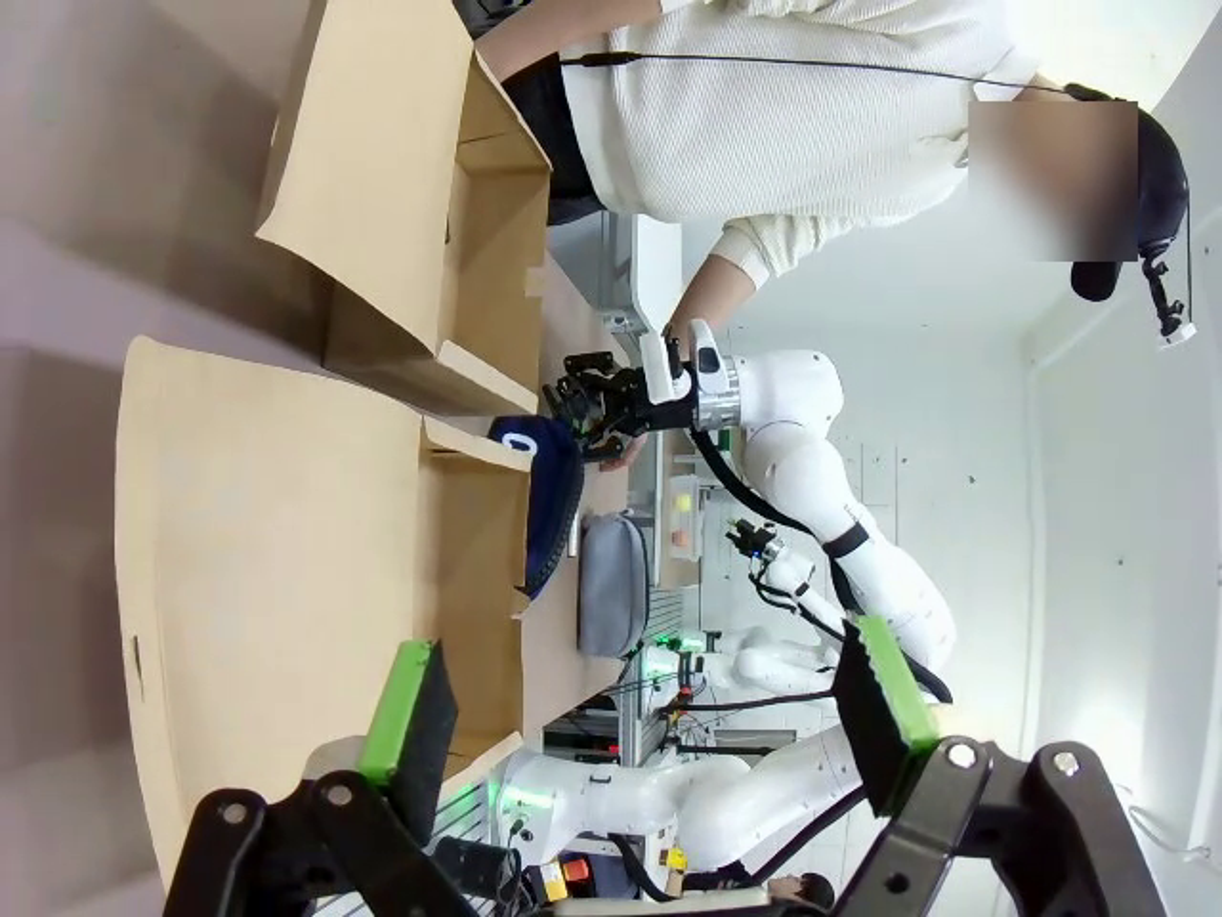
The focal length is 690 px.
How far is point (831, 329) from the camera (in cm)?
352.6
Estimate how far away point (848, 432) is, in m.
3.478
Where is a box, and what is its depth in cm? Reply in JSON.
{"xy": [409, 176], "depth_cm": 35.7}
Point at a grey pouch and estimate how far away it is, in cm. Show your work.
Position in the image: (613, 593)
Edge pixels: (613, 514), (613, 656)
Size in pixels = 656 − 514 = 142 px
Real size ≈ 20.8 cm
Distance from the camera = focal length × real size / size in pixels = 690 × 20.8 / 142 = 101.1 cm
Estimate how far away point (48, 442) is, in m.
0.232
